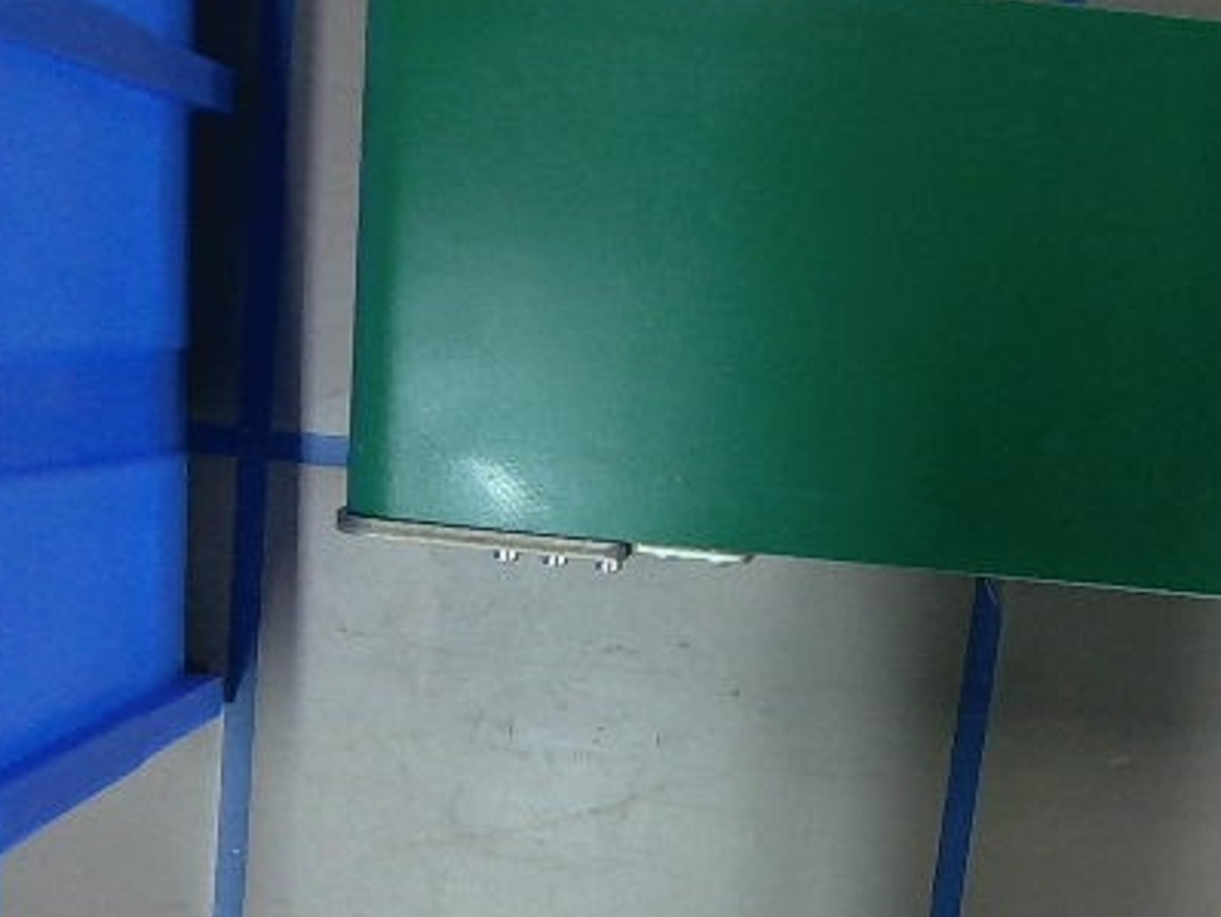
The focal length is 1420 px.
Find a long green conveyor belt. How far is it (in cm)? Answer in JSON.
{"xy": [756, 265], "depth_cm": 37.9}
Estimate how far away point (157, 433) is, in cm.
43.0
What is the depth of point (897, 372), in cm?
38.3
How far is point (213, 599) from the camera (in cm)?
46.2
